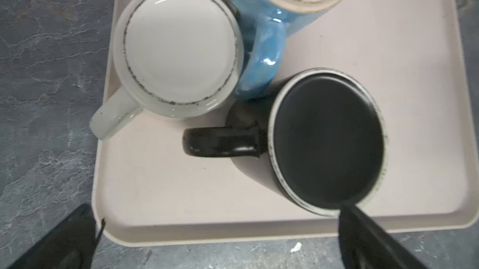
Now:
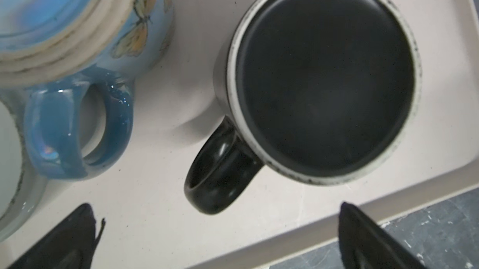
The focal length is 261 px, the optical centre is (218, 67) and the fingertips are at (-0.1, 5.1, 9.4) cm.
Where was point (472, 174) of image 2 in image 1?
[455, 219]
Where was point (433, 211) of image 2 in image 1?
[425, 243]
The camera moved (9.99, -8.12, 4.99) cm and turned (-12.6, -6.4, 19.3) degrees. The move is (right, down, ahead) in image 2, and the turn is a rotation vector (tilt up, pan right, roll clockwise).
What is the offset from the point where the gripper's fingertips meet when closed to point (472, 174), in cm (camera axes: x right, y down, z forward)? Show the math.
Same point in image 1: (455, 219)
Lens distortion: small
Corrected for the turn = (455, 219) rotated by (12.6, 6.4, -19.3) degrees = (525, 72)
Parallax in y = 72 - 174 = -102 px
Pixels from centre = 72 - 67 = 5 px
Depth = (focal length × move down - pixels from centre × move ahead) / parallax = (261 × (-8.12) - 5 × 4.99) / (-102) = (-2119.32 - 24.95) / (-102) = -2144.27 / (-102) = 21.0 cm
Right of the camera ≈ 20.5 cm
Down from the camera ≈ 8.1 cm
From the fingertips = (right, down, depth) - fingertips = (20.5, 8.1, 21.0) - (-0.1, 5.1, 9.4) = (20.6, 3.0, 11.6) cm
Is that point where the fingertips would close? no
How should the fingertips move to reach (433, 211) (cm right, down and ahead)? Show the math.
Same point in image 1: (425, 243)
Lens distortion: small
Corrected for the turn = (425, 243) rotated by (12.6, 6.4, -19.3) degrees = (494, 104)
Parallax in y = 104 - 211 = -107 px
Pixels from centre = 104 - 67 = 37 px
Depth = (focal length × move down - pixels from centre × move ahead) / parallax = (261 × (-8.12) - 37 × 4.99) / (-107) = (-2119.32 - 184.63) / (-107) = -2303.95 / (-107) = 21.5 cm
Right of the camera ≈ 17.8 cm
Down from the camera ≈ 11.2 cm
From the fingertips = (right, down, depth) - fingertips = (17.8, 11.2, 21.5) - (-0.1, 5.1, 9.4) = (17.9, 6.1, 12.1) cm
Is that point where the fingertips would close? no
